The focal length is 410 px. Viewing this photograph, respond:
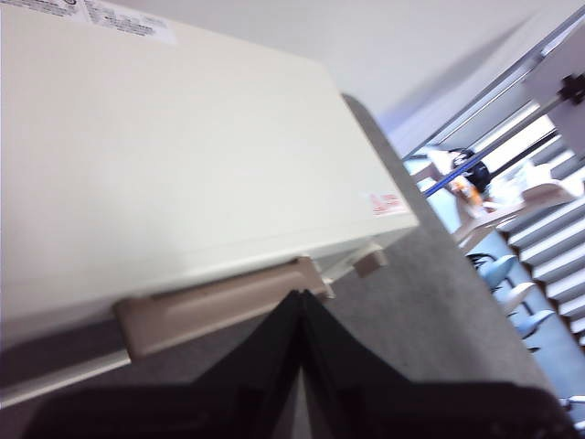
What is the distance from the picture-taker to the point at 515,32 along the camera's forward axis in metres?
1.082

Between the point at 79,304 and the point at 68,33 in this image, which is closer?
the point at 79,304

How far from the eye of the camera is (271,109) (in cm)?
34.6

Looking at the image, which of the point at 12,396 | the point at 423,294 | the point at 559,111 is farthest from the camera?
the point at 559,111

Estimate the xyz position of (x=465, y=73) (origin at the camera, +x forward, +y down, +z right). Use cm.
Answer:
(117.5, -41.2, 46.8)

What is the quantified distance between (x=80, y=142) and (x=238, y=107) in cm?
12.9

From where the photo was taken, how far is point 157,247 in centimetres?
21.3

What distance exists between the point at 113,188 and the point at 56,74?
78 millimetres

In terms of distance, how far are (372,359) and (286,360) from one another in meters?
0.021

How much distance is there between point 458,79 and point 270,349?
125.9cm

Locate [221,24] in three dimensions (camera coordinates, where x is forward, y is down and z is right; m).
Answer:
(0.583, -0.274, -0.108)

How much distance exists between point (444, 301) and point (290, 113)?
0.509 m

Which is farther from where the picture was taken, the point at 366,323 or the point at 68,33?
the point at 366,323

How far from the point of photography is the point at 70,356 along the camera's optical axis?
268mm

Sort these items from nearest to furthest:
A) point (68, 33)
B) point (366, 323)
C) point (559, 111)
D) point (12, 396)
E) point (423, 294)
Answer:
1. point (68, 33)
2. point (12, 396)
3. point (366, 323)
4. point (423, 294)
5. point (559, 111)

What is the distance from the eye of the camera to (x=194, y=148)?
26.6cm

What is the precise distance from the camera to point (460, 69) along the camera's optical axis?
1123 mm

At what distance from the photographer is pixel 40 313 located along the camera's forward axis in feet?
0.551

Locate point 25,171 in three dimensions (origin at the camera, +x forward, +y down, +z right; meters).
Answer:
(0.192, -0.022, -0.126)

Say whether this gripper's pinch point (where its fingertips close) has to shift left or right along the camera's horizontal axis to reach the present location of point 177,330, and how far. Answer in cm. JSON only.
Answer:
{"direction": "left", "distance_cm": 6.2}

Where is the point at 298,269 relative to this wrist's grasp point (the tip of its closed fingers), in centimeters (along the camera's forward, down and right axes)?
(15.8, 0.4, -0.2)

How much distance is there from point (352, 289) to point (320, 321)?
19.69 inches

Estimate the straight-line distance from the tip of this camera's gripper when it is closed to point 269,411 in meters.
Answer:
0.046

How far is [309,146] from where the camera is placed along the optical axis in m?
0.349

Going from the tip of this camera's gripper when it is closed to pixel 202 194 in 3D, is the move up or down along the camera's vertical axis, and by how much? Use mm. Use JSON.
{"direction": "up", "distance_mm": 45}

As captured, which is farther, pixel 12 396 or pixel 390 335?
pixel 390 335

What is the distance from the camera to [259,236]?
0.259 m
